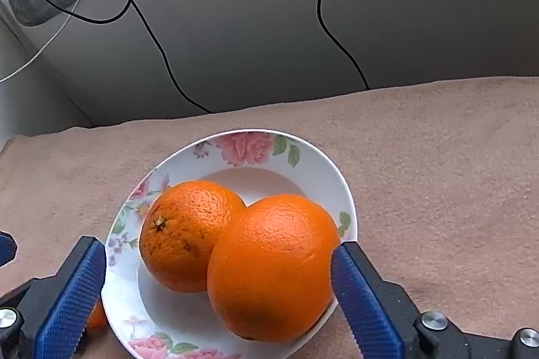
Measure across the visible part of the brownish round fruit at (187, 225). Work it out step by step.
True span ≈ 6.9 cm
Opposite edges: (161, 282), (209, 181)
Apparent span = √((209 - 161)² + (282 - 181)²) = 112 px
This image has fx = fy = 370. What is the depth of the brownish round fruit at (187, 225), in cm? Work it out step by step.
Depth = focal length · true span / apparent span = 370 · 6.9 / 112 = 22.8 cm
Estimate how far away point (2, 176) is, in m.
0.481
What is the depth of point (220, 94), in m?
0.527
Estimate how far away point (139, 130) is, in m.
0.394
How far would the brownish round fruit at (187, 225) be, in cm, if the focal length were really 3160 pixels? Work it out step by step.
Depth = focal length · true span / apparent span = 3160 · 6.9 / 112 = 194.7 cm
